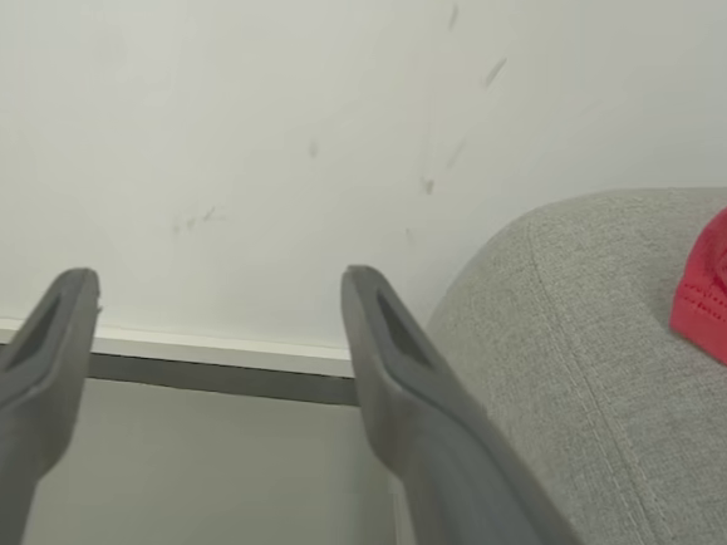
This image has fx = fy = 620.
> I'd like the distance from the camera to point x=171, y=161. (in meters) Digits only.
0.488
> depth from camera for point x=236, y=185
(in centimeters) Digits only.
50.1
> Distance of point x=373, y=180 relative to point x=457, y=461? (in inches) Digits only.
17.2
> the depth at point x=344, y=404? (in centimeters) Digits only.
63.5
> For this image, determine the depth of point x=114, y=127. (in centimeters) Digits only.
47.0
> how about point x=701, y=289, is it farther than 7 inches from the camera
yes
